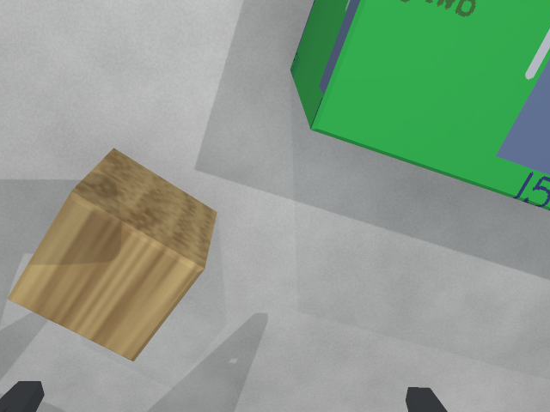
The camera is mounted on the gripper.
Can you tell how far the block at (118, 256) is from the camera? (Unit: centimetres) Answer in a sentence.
The block at (118, 256) sits about 14 centimeters away.
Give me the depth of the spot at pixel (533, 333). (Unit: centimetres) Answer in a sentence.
I'd estimate 21 centimeters.
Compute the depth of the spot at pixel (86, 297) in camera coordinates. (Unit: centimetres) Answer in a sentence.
It's about 14 centimeters away.
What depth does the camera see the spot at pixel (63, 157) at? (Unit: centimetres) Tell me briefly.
About 17 centimeters.
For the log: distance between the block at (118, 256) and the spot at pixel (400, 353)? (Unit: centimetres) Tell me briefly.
About 13 centimeters, straight-line.
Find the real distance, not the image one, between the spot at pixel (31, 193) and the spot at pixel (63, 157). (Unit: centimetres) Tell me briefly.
Straight line: 2 centimeters.
